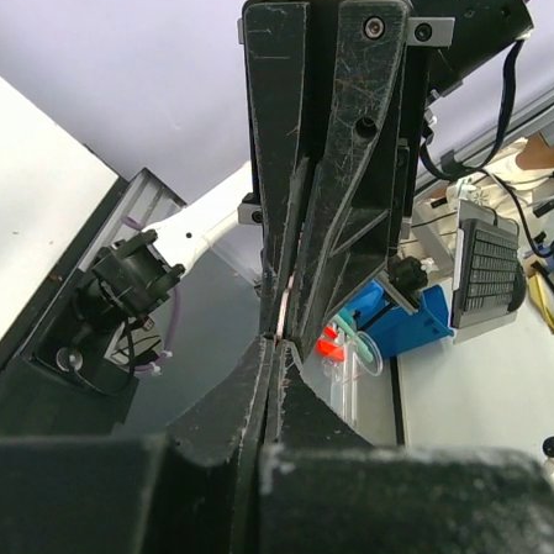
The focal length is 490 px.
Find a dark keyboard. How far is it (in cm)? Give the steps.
Position in the image: (489, 262)
Edges: (481, 321), (493, 225)
Span in the image = √((493 − 481)² + (321 − 225)²) = 97 px
Real span ≈ 14.3 cm
Depth = focal length × real span / span in the image = 490 × 14.3 / 97 = 72.2 cm
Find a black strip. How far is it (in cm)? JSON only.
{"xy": [394, 360], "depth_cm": 306.2}
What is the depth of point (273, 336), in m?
0.148
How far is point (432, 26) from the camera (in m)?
0.167
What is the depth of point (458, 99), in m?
0.655
